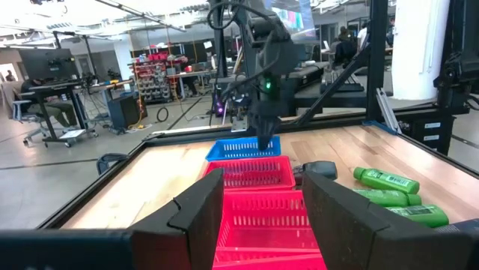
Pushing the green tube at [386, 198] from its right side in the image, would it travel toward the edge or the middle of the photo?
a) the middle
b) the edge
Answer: a) the middle
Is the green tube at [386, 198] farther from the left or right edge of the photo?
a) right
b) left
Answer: b) left
